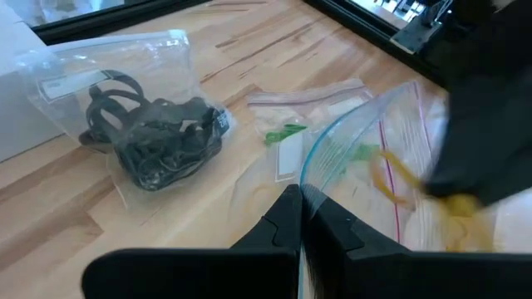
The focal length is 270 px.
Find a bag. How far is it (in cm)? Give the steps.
Position in the image: (111, 84)
Edge pixels: (91, 39), (174, 184)
Apparent span = √((174 − 91)² + (184 − 39)²) = 167 px
Actual span ≈ 14.9 cm
Depth = focal length × actual span ÷ apparent span = 270 × 14.9 ÷ 167 = 24.1 cm
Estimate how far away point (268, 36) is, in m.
0.45
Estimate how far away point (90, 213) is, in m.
0.23
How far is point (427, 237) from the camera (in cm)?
29.2
